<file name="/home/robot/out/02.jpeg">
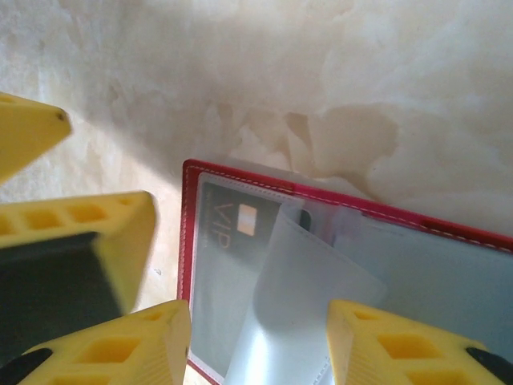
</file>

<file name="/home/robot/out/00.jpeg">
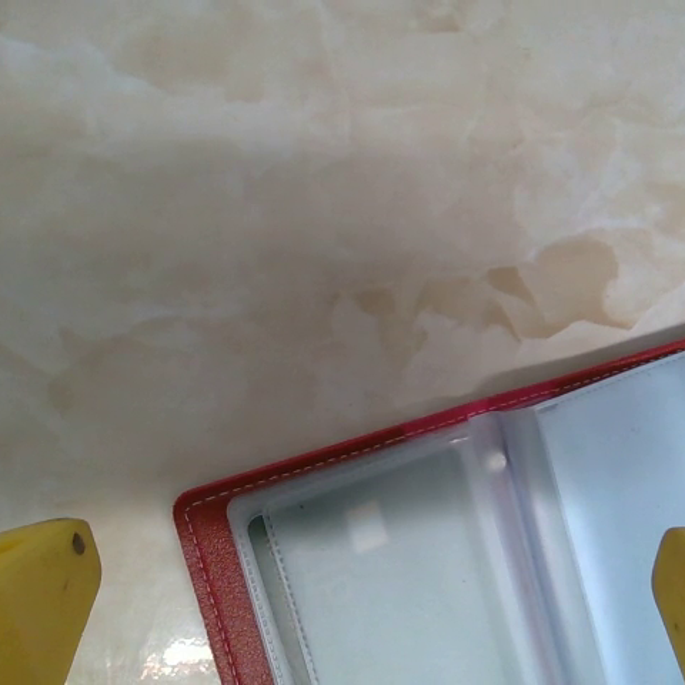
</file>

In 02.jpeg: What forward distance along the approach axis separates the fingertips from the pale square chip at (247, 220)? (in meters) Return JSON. {"value_m": 0.044}
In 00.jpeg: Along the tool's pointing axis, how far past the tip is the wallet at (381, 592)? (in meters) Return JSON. {"value_m": 0.032}
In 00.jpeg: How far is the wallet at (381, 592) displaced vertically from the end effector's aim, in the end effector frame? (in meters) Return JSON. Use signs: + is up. {"up_m": -0.047}
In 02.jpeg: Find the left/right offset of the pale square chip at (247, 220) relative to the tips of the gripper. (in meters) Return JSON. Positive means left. {"left_m": 0.004}
